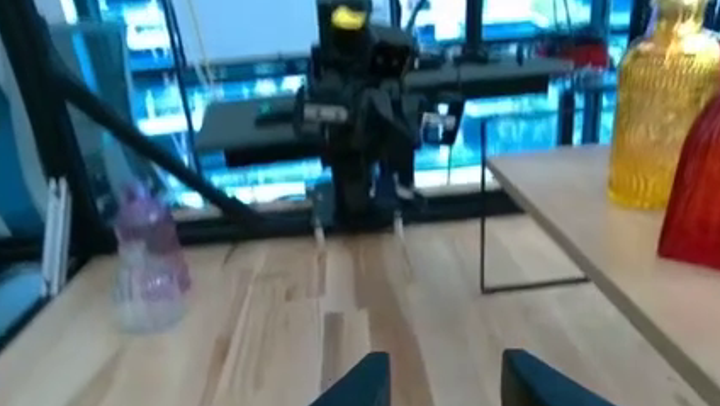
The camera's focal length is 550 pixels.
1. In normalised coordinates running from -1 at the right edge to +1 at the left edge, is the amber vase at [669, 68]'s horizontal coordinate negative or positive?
negative
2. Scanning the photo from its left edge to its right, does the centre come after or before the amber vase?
before
